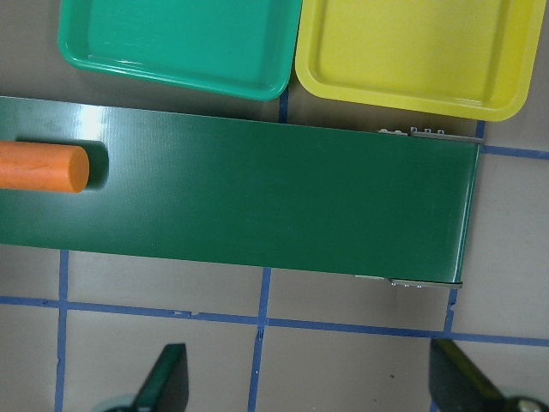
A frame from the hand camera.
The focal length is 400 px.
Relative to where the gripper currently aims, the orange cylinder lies 24.2 centimeters to the left and 7.0 centimeters up.
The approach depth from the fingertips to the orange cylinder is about 22.1 centimeters.
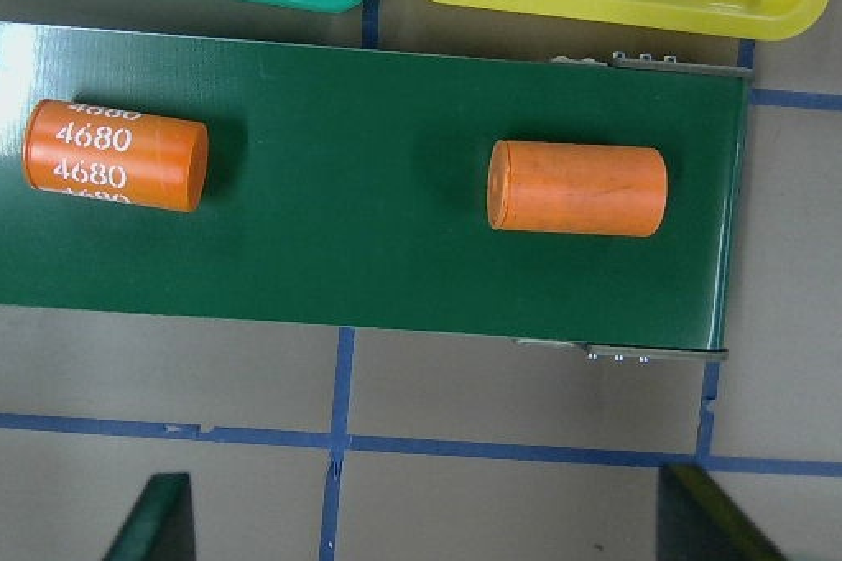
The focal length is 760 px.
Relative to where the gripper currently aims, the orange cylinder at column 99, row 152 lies 14.3 centimeters to the left and 6.1 centimeters up.
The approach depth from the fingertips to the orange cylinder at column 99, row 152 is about 22.5 centimeters.
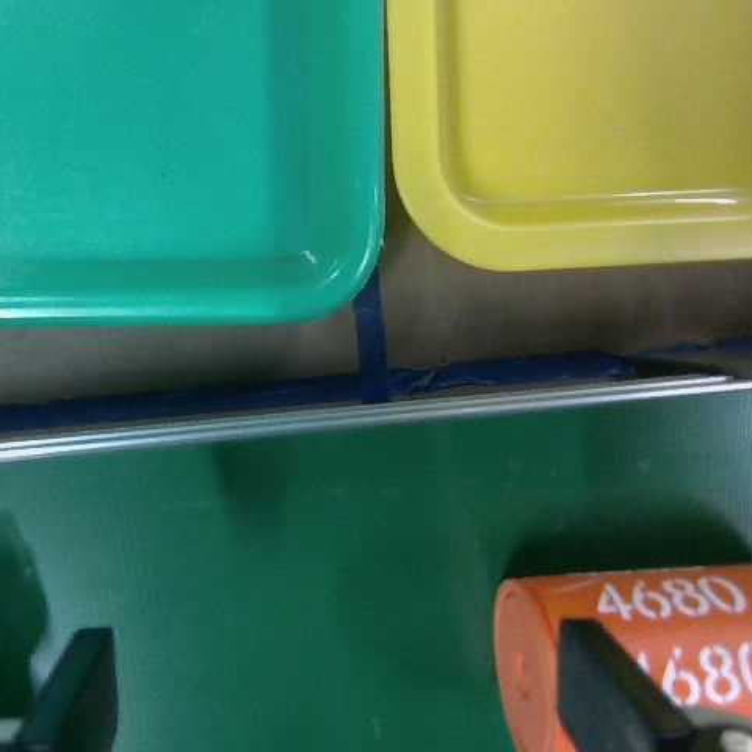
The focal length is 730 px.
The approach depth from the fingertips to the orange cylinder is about 1.0 centimeters.
